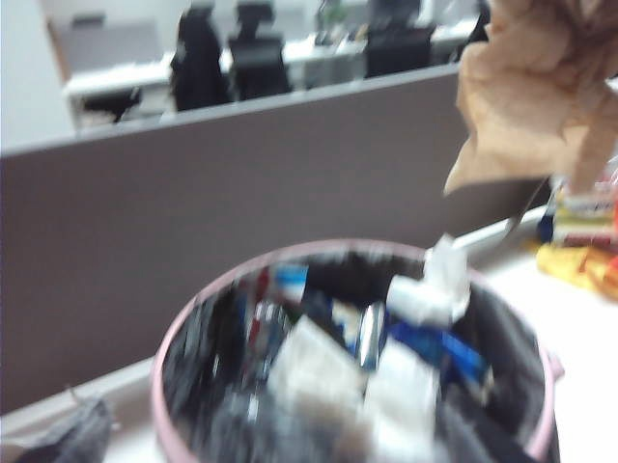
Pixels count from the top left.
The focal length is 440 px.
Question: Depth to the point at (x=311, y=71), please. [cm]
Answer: Approx. 340.7 centimeters.

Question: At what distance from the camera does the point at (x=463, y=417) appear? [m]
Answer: Approx. 0.084 meters.

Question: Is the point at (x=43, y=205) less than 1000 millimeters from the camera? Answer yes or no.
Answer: Yes.

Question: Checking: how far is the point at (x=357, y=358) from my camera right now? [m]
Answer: Approx. 0.288 meters.

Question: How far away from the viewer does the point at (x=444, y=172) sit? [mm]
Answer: Approx. 774 millimeters.

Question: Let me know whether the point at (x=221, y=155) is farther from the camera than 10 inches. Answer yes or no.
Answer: Yes.

